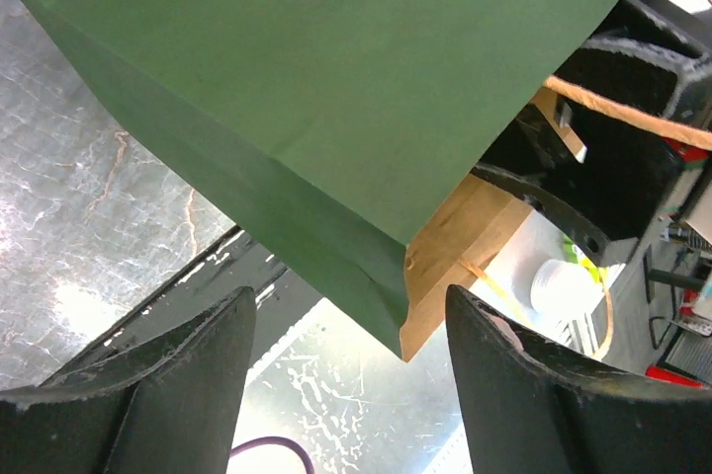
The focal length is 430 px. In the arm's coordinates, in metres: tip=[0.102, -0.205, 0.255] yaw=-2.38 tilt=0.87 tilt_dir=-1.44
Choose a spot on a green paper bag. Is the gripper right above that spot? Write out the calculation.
Green paper bag: at (321, 108)
Where the gripper would land: (176, 209)
Offset right in the picture ≈ -0.014 m, after correcting for the viewing angle (in raw pixels, the point is right of the landing spot)
Offset up in the picture ≈ 0.060 m
Picture right, in the arm's axes = (cos(yaw), sin(yaw)) = (cos(-2.38), sin(-2.38)) = (-0.724, -0.690)
Picture up, in the arm's axes = (-sin(yaw), cos(yaw)) = (0.690, -0.724)
Move = offset right × picture right + offset up × picture up = -0.014 × (-0.724, -0.690) + 0.060 × (0.690, -0.724) = (0.052, -0.034) m
New position = tip + move = (0.102, -0.205) + (0.052, -0.034) = (0.154, -0.239) m
Distance to move = √(0.052² + (-0.034)²) = 0.062 m
Lined up (within 0.02 m)? 0.062 ≥ 0.02, so no
